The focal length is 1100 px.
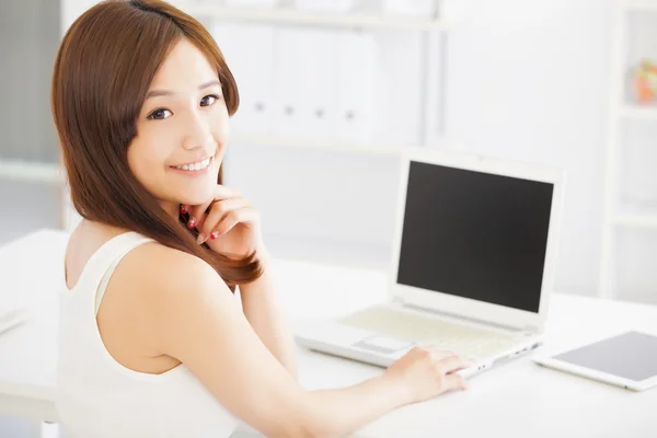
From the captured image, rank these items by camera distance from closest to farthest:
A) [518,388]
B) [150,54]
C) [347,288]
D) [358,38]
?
[150,54], [518,388], [347,288], [358,38]

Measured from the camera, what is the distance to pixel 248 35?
356 centimetres

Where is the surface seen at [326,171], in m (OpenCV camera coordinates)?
(-0.01, -0.17, 3.98)

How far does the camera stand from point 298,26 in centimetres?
381

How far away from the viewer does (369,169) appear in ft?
12.9

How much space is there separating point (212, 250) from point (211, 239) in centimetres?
2

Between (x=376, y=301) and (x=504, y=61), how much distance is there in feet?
5.94

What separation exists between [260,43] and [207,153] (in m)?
2.04

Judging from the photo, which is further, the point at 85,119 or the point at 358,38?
the point at 358,38

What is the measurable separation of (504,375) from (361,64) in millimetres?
1830

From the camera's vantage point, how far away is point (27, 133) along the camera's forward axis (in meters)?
3.91

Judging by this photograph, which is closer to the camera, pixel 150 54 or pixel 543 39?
pixel 150 54

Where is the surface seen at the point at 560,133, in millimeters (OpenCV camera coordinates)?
(807, -300, 3832)

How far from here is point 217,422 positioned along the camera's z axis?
156cm

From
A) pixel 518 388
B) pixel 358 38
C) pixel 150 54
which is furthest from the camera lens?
pixel 358 38

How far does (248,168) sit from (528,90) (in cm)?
105

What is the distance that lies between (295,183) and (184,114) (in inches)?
97.7

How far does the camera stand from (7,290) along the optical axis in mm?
2223

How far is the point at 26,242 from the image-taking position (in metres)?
2.58

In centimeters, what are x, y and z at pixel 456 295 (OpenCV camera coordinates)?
(24, 14, 206)

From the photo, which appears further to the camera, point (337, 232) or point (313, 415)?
point (337, 232)

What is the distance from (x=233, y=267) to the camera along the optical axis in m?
1.77

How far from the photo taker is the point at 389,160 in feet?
12.9
